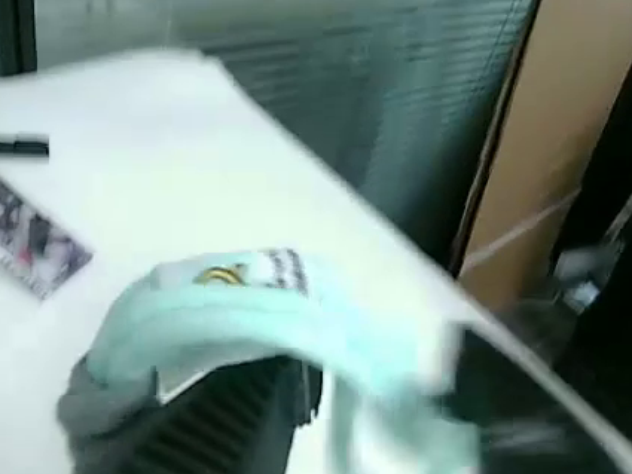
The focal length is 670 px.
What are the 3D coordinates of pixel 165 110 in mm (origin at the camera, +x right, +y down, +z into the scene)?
(-135, -114, 614)

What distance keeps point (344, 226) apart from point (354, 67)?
0.42 m

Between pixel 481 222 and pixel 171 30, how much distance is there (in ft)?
2.10

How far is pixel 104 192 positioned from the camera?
523 millimetres

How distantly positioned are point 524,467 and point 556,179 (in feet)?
4.15

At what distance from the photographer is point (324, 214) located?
55.2 cm

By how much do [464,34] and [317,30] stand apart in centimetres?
28.9

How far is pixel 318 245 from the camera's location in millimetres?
525

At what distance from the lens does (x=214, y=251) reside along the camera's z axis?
1.637 ft

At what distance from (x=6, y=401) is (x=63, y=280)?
0.09m

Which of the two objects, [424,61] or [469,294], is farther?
[469,294]

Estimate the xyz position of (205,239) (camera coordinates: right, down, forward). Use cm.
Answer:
(-8.2, 0.2, 50.7)

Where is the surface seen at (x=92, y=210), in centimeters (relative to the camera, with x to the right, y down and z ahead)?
(-16.3, -2.0, 50.5)

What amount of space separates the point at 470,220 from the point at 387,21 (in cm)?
39.3

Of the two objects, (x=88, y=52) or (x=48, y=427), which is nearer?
(x=48, y=427)

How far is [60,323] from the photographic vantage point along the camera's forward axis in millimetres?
429

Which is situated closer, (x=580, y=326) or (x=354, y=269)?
(x=354, y=269)

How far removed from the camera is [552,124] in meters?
1.13

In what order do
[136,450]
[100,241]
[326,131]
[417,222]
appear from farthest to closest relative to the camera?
[417,222], [326,131], [100,241], [136,450]

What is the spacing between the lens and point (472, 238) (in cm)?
115.0

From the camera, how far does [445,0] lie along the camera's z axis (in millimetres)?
933

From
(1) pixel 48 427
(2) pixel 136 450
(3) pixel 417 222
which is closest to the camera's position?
(2) pixel 136 450

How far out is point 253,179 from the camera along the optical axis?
1.863ft
